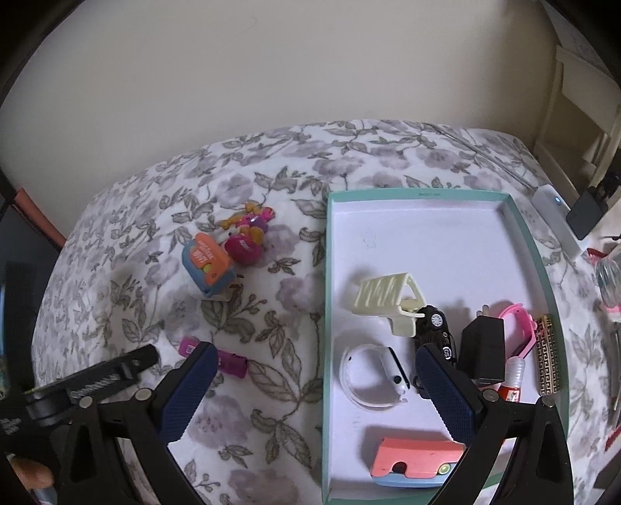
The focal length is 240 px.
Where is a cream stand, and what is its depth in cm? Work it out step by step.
Position in the image: (386, 297)
Endpoints: (384, 317), (405, 272)
Span in pixels = sqrt((405 - 384)^2 + (317 - 272)^2) = 50 px
Real span ≈ 3.5 cm
Distance from the camera = focal length * real span / span in pixels = 240 * 3.5 / 50 = 16.8 cm
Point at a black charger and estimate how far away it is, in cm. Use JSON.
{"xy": [483, 350], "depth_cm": 13.5}
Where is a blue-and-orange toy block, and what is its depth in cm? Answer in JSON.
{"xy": [209, 266], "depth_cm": 20.9}
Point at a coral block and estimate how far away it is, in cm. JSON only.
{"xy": [415, 460], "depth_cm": 12.2}
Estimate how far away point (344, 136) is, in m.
0.35
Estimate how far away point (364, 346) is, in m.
0.18
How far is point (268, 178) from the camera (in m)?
0.32
